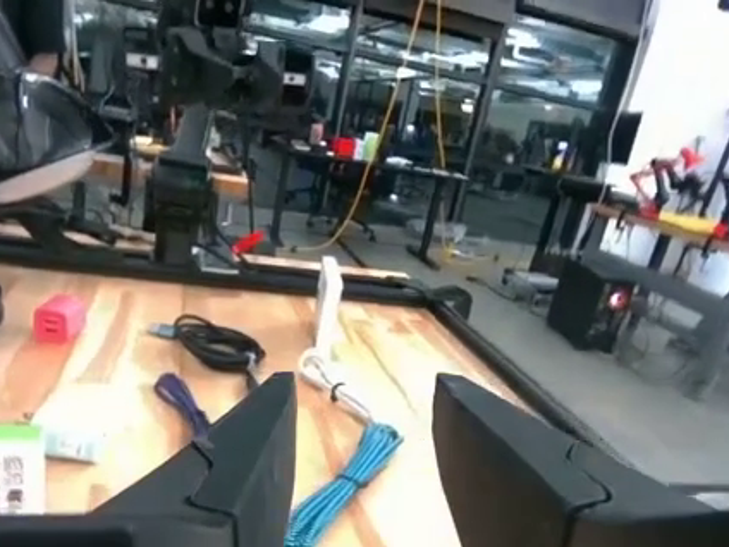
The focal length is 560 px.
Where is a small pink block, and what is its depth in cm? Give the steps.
Pixel: (62, 312)
Edge pixels: (59, 295), (59, 343)
Apparent size = 343 - 295 = 48 px
Physical size ~ 4.5 cm
Distance = focal length * physical size / apparent size = 560 * 4.5 / 48 = 52.5 cm
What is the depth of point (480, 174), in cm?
481.2
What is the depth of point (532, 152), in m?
4.719
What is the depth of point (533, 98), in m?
4.620
